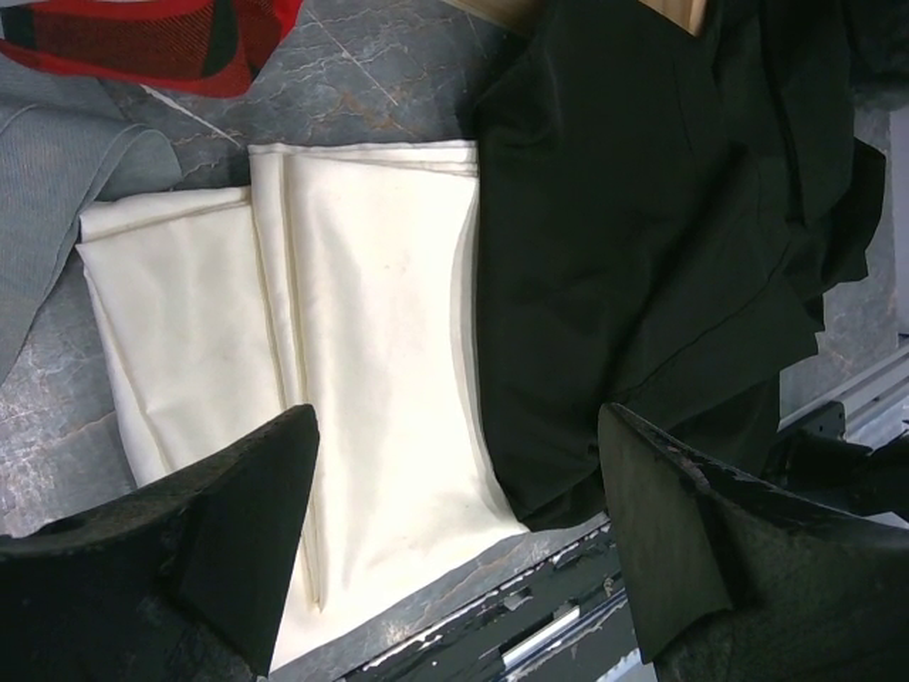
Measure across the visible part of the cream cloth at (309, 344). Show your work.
Actual span ≈ 24.8 cm
Endpoints: (264, 148), (372, 615)
Span in pixels = √((372 − 264)² + (615 − 148)²) = 479 px
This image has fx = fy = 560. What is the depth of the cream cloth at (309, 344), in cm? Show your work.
Distance = focal length × actual span / span in pixels = 560 × 24.8 / 479 = 29.0 cm
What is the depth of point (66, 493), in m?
0.24
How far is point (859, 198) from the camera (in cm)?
44.7
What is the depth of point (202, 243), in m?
0.24
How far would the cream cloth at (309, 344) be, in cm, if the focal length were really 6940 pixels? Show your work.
Distance = focal length × actual span / span in pixels = 6940 × 24.8 / 479 = 359.3 cm
